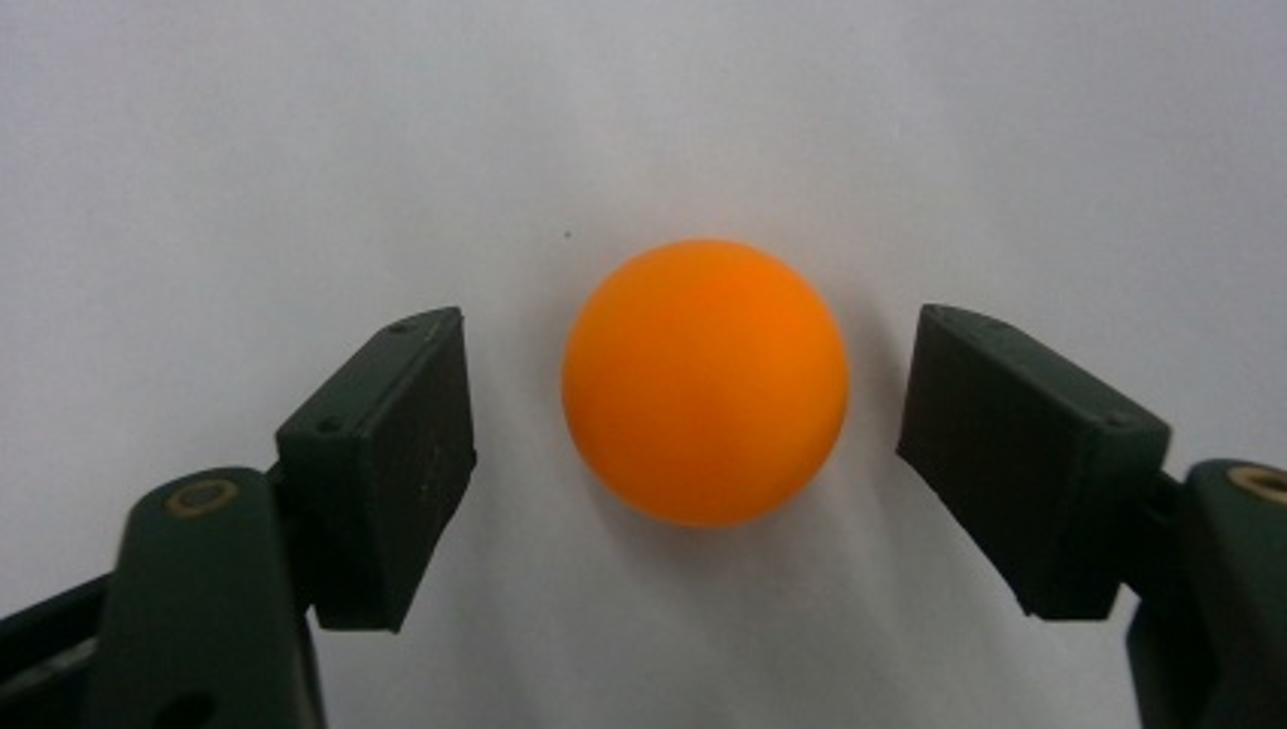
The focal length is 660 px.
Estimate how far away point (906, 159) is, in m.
0.113
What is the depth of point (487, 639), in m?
0.118
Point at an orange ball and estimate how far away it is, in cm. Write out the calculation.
Pixel: (702, 356)
Edge pixels: (563, 382), (845, 382)
Span in the image = 845 − 563 = 282 px
True span ≈ 3.8 cm
Depth = focal length × true span / span in the image = 660 × 3.8 / 282 = 8.9 cm
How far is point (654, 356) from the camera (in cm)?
8.4
